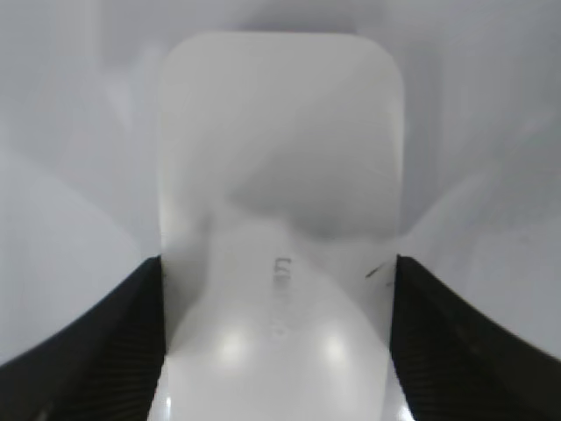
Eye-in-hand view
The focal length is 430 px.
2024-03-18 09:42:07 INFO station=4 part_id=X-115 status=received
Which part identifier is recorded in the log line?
The recorded part identifier is X-115.
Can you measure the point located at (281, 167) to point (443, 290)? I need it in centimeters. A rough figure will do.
5 centimeters.
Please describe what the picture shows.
The picture is a blurry close-up of a pale grey-white object with rounded corners, located between two dark gripper fingers against a light grey background.
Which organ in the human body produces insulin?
Insulin is produced by the pancreas.
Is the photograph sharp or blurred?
Blurred.
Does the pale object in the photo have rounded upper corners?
Yes, it does.
